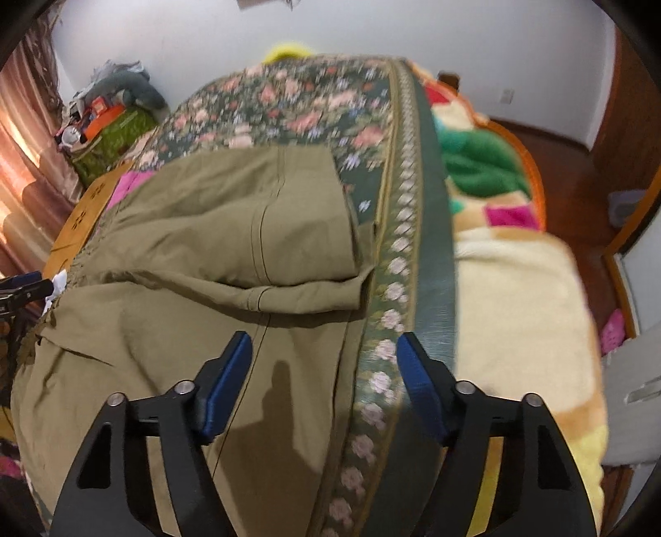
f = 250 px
- Which is more close to camera, the pants at 206,231 or the colourful fleece blanket at 517,289?
- The colourful fleece blanket.
- Is the spot at 250,306 farther from the camera than the spot at 131,124, or is it the other way around?
- The spot at 131,124.
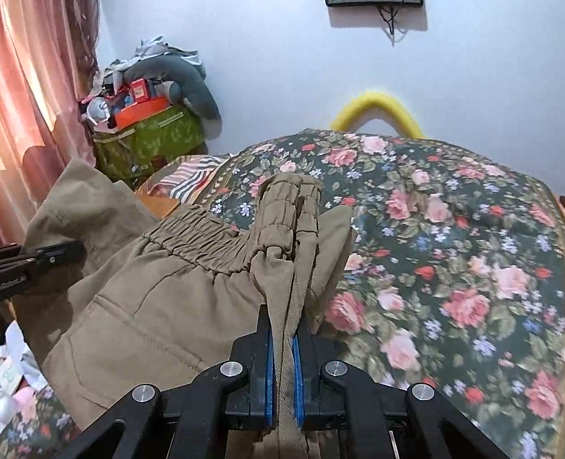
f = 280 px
- Which is more close to camera, the green bag at 149,137 or the spot at 492,112?
- The spot at 492,112.
- Is the elastic waistband at 200,241 farther from the camera than the bed at 467,263, or is it the other way around?
- The bed.
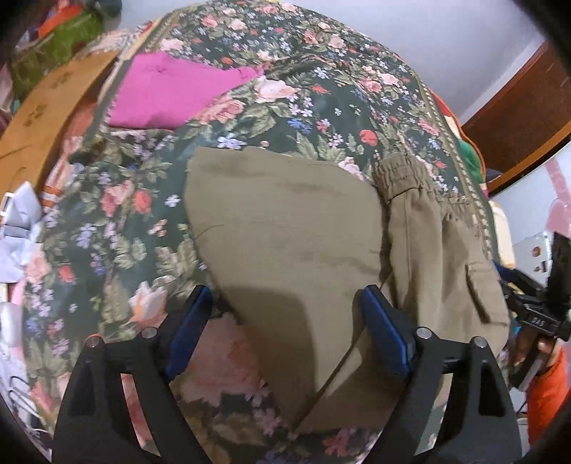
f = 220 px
- Which is more close to camera, the dark green floral bedspread at 118,228 or the folded magenta cloth at 168,96?
- The dark green floral bedspread.
- Is the spot at 381,111 farther from the camera than the spot at 263,187, or is it the other way around?
- The spot at 381,111.
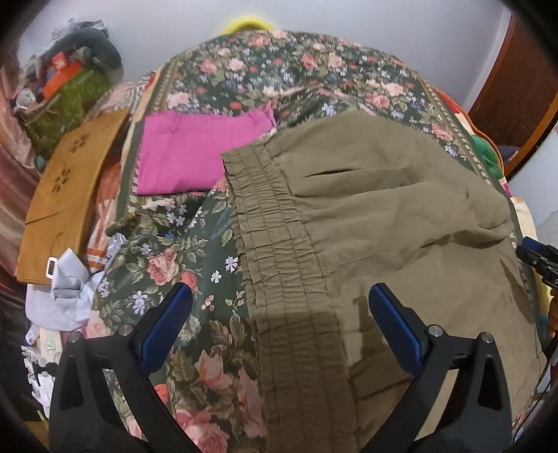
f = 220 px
- Which is more close to camera, the folded pink garment at 195,153 or the spot at 376,252?
- The spot at 376,252.
- Is the spot at 385,298 farther from the camera than the spot at 159,104, or is it the other way around?
- The spot at 159,104.
